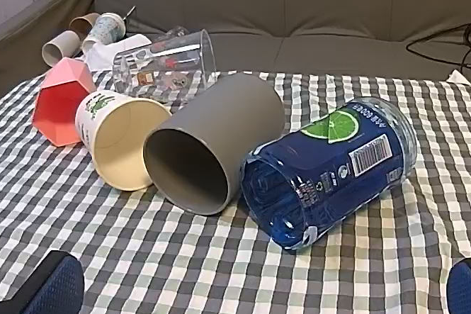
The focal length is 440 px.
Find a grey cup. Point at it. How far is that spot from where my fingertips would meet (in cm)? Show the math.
Where the fingertips would meet: pixel (271, 251), depth ≈ 12.9 cm
Grey cup: pixel (246, 106), depth ≈ 30.9 cm
Ahead = object depth - fingertip depth = 30.9 - 12.9 = 18.0 cm
Right of the fingertips ≈ -1.6 cm
Down from the fingertips ≈ -5.4 cm
Total distance = √(ahead² + right² + down²) = √(18.0² + (-1.6)² + (-5.4)²) = 18.9 cm
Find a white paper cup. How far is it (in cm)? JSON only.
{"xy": [112, 122], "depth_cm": 29.8}
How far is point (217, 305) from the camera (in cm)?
23.7
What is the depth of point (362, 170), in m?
0.264
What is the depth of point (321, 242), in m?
0.278
